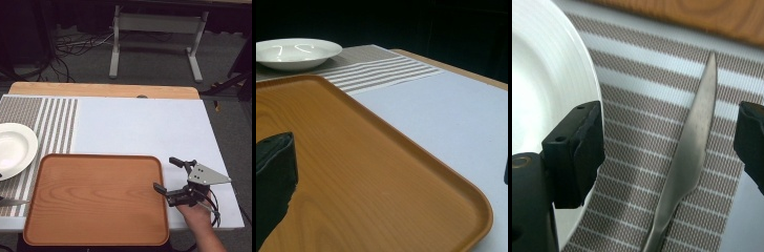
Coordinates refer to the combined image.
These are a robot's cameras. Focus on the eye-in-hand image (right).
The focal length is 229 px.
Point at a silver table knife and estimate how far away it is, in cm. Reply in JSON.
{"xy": [696, 138], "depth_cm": 15.7}
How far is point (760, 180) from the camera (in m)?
0.087
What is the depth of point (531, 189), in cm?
6.0
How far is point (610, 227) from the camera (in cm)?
15.6
